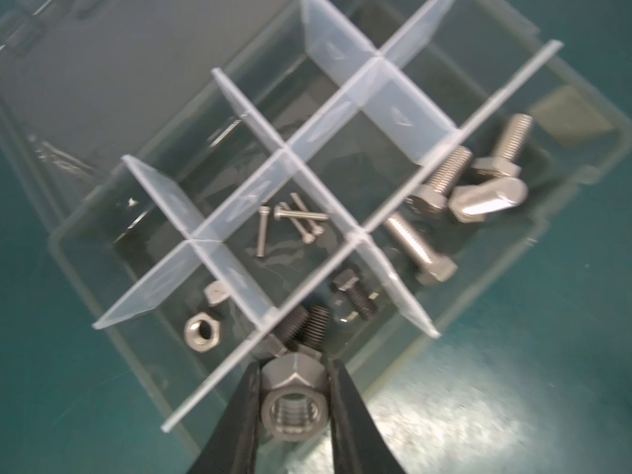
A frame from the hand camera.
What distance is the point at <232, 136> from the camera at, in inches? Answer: 8.0 in
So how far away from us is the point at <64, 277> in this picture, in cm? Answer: 19.9 cm
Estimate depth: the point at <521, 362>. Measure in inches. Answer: 7.6 in
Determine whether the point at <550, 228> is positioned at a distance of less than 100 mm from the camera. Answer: no
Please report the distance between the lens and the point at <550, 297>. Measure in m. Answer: 0.197 m
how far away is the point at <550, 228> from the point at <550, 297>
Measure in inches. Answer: 1.7 in
